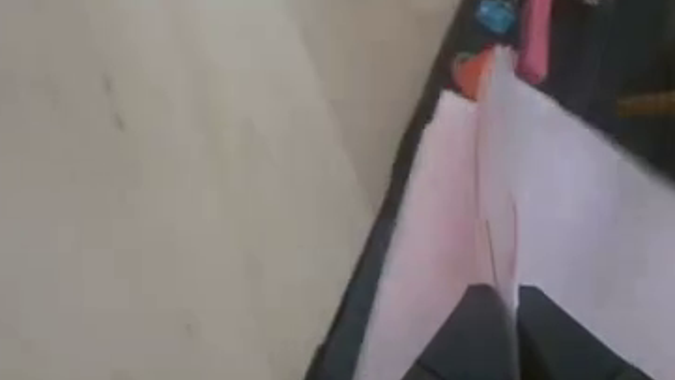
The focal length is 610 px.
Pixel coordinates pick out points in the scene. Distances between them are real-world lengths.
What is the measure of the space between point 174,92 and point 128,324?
8.6 centimetres

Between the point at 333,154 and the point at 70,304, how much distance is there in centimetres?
9.9

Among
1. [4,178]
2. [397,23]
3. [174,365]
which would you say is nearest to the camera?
[174,365]

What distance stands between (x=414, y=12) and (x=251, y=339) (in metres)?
0.148

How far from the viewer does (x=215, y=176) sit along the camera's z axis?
22.3 cm

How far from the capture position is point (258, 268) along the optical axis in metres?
0.210

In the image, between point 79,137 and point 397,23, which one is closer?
point 79,137

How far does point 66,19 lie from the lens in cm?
24.7

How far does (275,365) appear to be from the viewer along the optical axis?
0.646ft

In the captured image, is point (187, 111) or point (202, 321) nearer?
point (202, 321)

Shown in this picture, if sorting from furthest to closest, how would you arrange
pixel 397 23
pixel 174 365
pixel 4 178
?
pixel 397 23 → pixel 4 178 → pixel 174 365

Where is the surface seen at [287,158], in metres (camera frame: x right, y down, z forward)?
(-0.017, -0.011, 0.227)

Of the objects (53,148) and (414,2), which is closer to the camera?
(53,148)

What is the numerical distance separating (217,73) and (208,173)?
41mm

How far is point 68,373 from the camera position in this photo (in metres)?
0.195

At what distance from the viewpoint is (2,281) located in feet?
0.676

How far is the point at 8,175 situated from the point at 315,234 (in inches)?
4.03

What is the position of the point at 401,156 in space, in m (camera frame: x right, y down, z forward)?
(0.024, -0.012, 0.225)

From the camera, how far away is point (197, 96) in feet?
0.776

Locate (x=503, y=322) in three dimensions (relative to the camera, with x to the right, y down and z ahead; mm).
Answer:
(24, 19, 85)

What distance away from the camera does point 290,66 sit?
24.3cm

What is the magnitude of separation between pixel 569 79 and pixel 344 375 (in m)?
0.139

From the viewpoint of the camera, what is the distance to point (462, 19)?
0.243 meters
